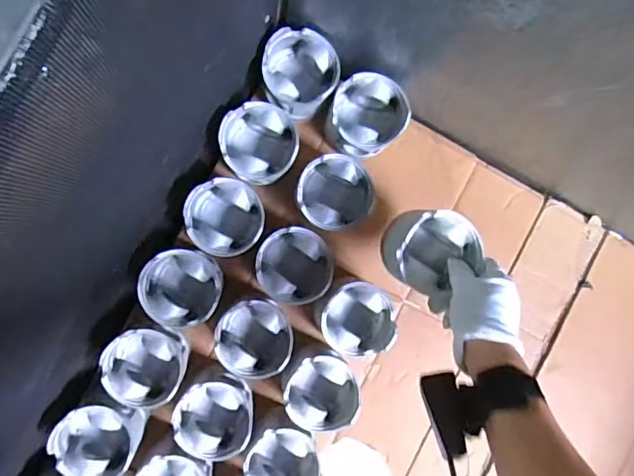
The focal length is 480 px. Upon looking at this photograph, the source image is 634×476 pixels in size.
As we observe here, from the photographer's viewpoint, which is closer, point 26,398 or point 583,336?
point 26,398

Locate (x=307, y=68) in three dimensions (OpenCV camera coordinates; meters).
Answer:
(-0.012, -0.218, 0.621)

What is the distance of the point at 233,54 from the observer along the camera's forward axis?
507 mm

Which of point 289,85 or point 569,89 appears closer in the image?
point 569,89

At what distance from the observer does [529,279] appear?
68.0 cm

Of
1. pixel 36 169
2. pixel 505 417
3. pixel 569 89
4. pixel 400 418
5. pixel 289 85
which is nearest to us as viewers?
pixel 36 169

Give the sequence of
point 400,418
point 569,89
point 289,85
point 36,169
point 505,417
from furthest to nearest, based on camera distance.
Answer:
point 400,418 → point 289,85 → point 569,89 → point 505,417 → point 36,169

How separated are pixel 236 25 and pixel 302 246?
0.254m

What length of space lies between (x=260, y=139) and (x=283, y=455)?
0.408 meters

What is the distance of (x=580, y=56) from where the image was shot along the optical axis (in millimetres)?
412

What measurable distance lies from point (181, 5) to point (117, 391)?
0.434 meters

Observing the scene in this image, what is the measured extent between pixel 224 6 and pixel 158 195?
0.787ft

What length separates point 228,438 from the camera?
1.975ft

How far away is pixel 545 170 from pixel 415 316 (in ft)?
0.874

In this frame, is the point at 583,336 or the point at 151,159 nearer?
the point at 151,159

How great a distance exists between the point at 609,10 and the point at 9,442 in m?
0.671

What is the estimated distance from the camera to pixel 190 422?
589 mm

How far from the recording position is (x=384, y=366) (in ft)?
2.205

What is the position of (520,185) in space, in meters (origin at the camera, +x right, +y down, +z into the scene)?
(0.286, -0.074, 0.686)

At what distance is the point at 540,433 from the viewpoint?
35.0 centimetres

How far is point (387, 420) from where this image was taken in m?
0.668

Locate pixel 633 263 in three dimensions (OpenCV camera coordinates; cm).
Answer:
(45.6, 3.6, 70.9)

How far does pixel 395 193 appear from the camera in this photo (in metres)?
0.667
